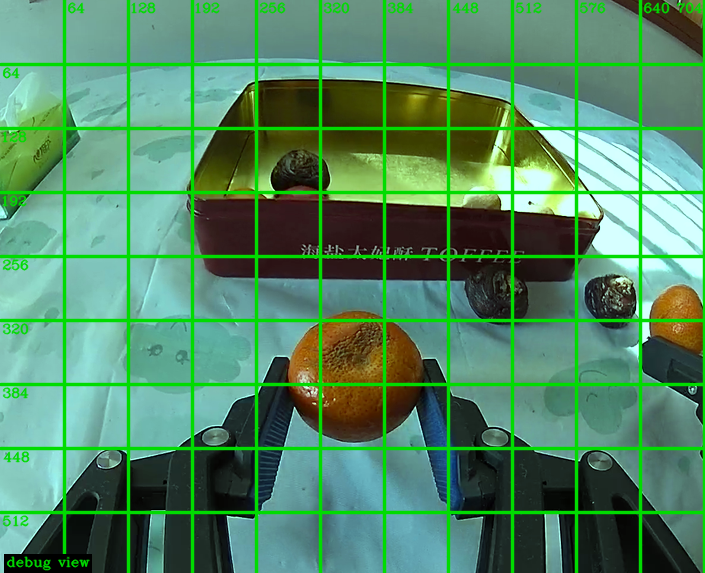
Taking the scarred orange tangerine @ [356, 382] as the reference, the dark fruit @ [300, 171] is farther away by 12.4 cm.
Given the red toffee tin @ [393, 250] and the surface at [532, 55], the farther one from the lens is the surface at [532, 55].
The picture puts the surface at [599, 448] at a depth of 13.7 cm.
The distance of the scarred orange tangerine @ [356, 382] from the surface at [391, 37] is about 62.7 cm.
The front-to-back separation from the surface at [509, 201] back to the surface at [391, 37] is 26.6 cm.
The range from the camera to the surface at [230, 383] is 15.3 cm.
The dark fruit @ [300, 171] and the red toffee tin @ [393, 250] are 8.6 cm apart.
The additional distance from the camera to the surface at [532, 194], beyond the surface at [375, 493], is 13.9 cm.
